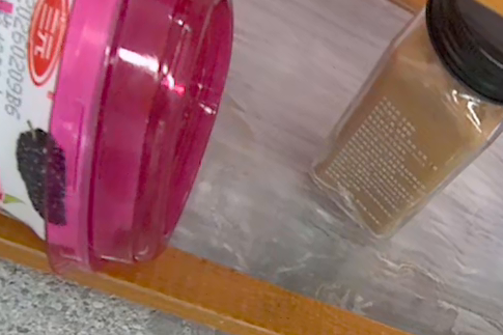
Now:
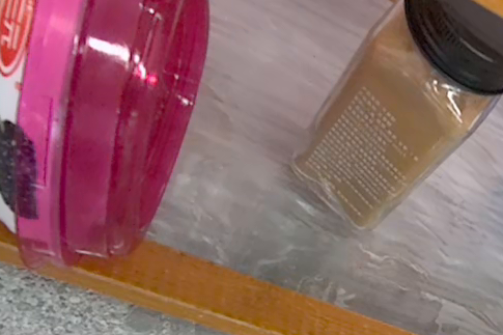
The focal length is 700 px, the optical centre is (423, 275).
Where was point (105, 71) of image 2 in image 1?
[134, 81]
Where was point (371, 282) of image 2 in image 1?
[388, 290]
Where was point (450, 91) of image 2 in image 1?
[470, 102]
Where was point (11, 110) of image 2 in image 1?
[43, 119]
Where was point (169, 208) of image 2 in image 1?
[191, 216]
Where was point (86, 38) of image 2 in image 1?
[117, 49]
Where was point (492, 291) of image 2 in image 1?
out of view
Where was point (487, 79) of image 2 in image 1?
out of view
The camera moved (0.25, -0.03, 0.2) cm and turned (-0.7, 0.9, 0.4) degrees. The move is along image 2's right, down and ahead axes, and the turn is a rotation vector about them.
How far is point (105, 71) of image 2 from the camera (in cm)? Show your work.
Same point in image 1: (134, 81)
Lens distortion: small, but non-square pixels can throw off triangulation
Depth by eye ≈ 16.5 cm
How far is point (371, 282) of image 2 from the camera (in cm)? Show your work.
Same point in image 1: (388, 290)
Lens distortion: small
With the camera's turn undone = (388, 290) rotated by (0.7, -0.9, -0.4) degrees = (377, 282)
Disparity in x = 377 − 371 = 6 px, too small to triangulate
Depth by eye ≈ 29.5 cm
